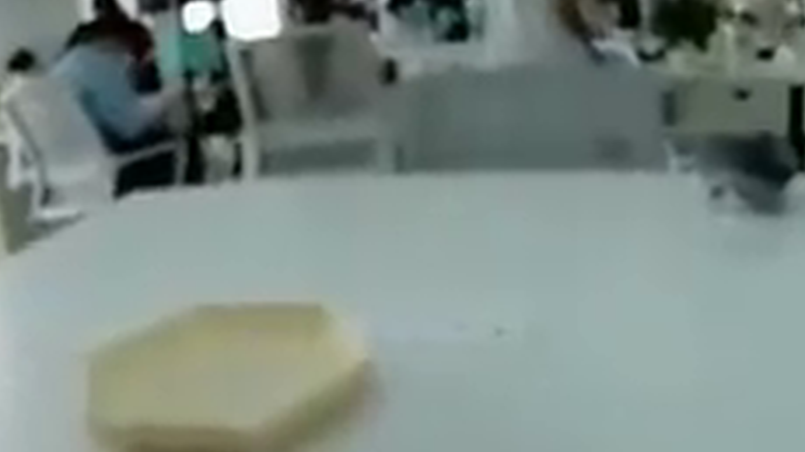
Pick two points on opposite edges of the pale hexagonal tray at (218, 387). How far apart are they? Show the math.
True size ≈ 19.7 cm
Opposite edges: (89, 388), (365, 388)
Size in the image = 365 − 89 = 276 px
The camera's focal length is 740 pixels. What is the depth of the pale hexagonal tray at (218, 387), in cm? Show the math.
Depth = focal length × true size ÷ size in the image = 740 × 19.7 ÷ 276 = 52.8 cm
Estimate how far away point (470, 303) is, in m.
0.629
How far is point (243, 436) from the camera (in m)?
0.424
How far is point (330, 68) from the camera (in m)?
2.217
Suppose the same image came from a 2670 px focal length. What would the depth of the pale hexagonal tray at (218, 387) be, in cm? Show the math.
Depth = focal length × true size ÷ size in the image = 2670 × 19.7 ÷ 276 = 190.6 cm
